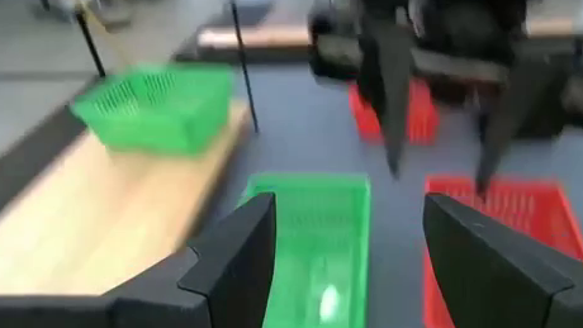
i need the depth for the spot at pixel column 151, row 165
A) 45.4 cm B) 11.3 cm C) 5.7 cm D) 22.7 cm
A
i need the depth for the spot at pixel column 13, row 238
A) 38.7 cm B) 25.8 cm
A
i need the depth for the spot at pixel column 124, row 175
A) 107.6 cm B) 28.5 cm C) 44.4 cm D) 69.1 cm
C
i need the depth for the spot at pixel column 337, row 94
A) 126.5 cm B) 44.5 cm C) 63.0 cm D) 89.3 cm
C
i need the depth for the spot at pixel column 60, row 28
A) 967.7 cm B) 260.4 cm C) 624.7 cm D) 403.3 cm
D
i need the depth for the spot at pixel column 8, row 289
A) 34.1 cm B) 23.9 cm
A
